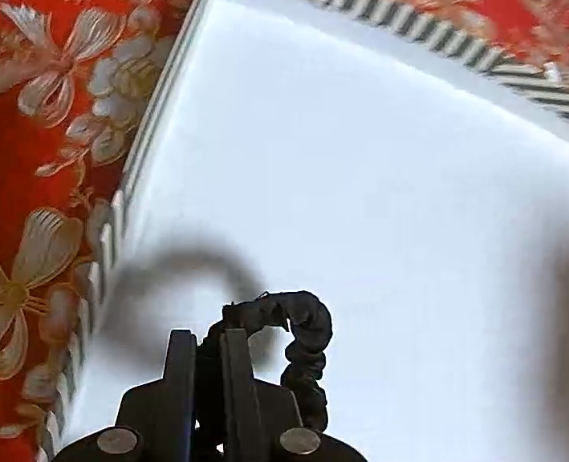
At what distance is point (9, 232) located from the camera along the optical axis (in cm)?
16.9

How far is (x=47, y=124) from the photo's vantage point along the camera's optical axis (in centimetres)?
18.6

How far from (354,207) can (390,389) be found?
78mm

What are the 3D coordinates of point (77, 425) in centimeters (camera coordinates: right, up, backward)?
(-7.1, -7.0, -15.4)

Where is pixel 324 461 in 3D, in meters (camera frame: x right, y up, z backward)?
(0.008, -0.038, -0.076)

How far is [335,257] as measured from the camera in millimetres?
201

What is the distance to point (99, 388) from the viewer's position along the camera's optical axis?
16.1 cm

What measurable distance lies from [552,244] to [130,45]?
236mm

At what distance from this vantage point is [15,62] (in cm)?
18.9

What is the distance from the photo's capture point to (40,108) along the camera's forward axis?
0.19 m

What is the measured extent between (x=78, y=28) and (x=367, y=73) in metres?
0.14

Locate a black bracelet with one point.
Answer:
(302, 321)

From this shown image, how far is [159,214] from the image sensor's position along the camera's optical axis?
18.6 cm

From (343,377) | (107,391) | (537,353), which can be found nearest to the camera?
(107,391)

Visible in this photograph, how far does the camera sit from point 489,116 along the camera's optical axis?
250mm

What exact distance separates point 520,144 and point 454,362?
128 mm

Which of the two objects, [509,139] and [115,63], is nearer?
[115,63]
